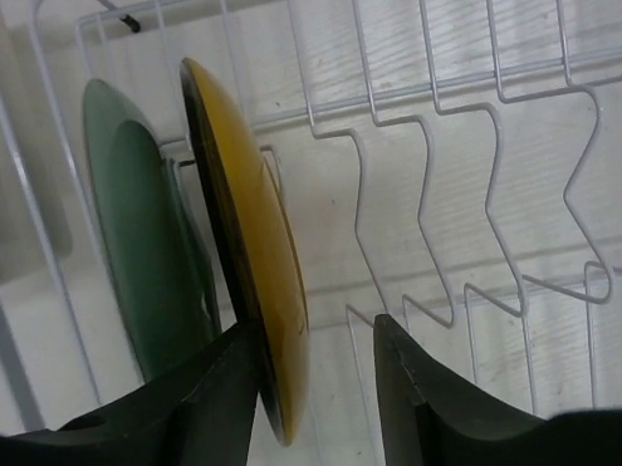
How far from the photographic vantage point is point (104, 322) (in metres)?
0.294

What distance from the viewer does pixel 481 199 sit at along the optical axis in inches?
10.37

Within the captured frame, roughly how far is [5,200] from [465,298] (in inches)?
8.71

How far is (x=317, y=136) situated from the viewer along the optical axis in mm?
262

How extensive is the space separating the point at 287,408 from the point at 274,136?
0.158 meters

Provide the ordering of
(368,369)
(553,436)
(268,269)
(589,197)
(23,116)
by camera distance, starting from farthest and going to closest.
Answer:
(368,369) > (589,197) > (23,116) > (268,269) > (553,436)

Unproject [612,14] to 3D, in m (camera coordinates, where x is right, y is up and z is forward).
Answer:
(0.149, 0.108, 0.242)

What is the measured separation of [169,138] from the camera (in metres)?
0.270

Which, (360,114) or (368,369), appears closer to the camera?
(360,114)

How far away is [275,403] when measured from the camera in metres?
0.146

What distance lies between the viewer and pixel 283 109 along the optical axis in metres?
0.264

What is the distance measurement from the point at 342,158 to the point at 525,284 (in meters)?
0.123

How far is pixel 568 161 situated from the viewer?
10.08 inches

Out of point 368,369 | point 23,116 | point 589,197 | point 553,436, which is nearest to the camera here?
point 553,436

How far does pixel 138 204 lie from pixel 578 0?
231 millimetres

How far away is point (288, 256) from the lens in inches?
5.91

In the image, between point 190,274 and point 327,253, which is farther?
point 327,253

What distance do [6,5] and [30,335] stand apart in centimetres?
18.1

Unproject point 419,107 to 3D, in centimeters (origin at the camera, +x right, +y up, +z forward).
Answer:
(5.6, 6.5, 25.8)

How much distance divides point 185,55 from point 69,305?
15.5 cm

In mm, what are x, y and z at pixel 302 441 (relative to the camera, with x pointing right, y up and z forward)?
(-5, -127, 297)

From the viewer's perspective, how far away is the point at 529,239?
264 millimetres

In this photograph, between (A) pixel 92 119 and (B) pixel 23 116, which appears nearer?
(A) pixel 92 119
